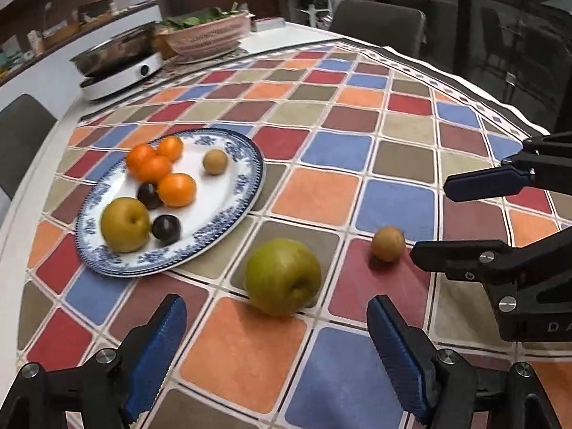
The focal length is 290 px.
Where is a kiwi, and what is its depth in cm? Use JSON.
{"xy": [387, 243], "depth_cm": 19.0}
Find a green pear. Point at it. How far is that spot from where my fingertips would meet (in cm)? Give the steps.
Where the fingertips would meet: at (276, 298), depth ≈ 13.1 cm
Green pear: at (282, 277), depth ≈ 16.2 cm
Ahead = object depth − fingertip depth = 16.2 − 13.1 = 3.1 cm
Right of the fingertips ≈ 0.4 cm
Down from the fingertips ≈ -0.4 cm
Straight-line distance = √(ahead² + right² + down²) = √(3.1² + 0.4² + (-0.4)²) = 3.2 cm
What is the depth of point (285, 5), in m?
1.801
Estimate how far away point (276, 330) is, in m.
0.181
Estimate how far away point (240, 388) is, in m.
0.157
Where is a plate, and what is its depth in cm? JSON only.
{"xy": [249, 190], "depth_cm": 25.6}
